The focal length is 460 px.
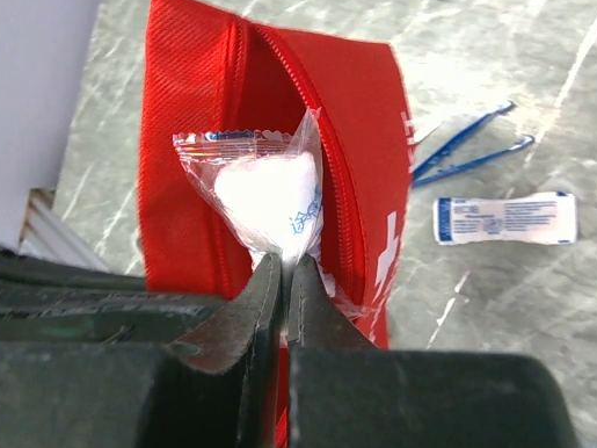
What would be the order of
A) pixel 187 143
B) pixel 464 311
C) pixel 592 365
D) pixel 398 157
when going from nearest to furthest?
pixel 187 143, pixel 398 157, pixel 592 365, pixel 464 311

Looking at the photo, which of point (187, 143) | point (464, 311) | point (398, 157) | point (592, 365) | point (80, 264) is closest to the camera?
point (187, 143)

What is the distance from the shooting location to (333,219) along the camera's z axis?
147 mm

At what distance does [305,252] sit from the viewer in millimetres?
138

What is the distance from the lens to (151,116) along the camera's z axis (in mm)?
138

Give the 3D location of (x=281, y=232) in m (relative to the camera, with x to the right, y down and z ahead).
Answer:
(-0.005, 0.002, 0.135)

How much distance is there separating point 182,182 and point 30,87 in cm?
52.3

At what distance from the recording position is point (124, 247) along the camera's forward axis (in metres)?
0.526

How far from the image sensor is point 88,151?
0.558m

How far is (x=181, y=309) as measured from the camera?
16.0 centimetres

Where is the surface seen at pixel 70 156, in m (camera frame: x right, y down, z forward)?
(-0.292, -0.087, 0.583)

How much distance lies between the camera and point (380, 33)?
0.334m

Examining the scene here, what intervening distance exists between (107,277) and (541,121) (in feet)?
0.855

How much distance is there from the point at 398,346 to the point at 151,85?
0.273 metres

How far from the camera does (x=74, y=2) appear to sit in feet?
1.783

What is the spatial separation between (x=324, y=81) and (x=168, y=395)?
12.1cm

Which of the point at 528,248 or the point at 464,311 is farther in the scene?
the point at 464,311

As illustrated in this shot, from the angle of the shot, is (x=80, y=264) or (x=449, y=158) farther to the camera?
(x=80, y=264)

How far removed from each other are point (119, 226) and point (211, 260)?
0.406 metres

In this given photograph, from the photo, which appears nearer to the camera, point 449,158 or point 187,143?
point 187,143

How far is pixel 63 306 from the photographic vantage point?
14.5 centimetres

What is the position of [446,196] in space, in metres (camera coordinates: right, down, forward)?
(0.103, -0.019, 0.314)

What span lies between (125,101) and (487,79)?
0.389 m
